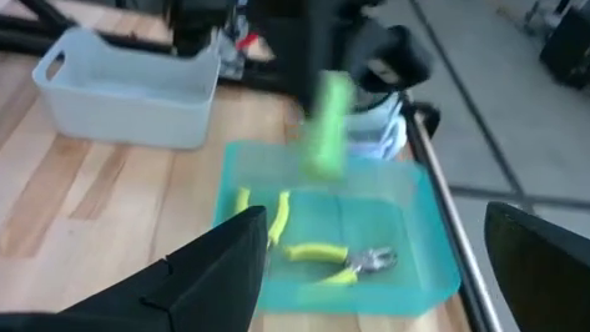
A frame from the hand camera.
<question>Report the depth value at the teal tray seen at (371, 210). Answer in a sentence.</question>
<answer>Measured from the camera, the teal tray seen at (371, 210) is 54 cm away.</answer>
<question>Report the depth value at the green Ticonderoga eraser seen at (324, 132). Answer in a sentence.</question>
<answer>Measured from the camera, the green Ticonderoga eraser seen at (324, 132) is 20 cm away.</answer>
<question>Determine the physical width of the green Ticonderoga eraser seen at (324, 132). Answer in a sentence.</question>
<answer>The estimated width of the green Ticonderoga eraser seen at (324, 132) is 2 cm.</answer>
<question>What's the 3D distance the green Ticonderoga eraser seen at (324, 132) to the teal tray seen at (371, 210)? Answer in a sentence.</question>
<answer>From the green Ticonderoga eraser seen at (324, 132) to the teal tray seen at (371, 210) it is 36 cm.</answer>
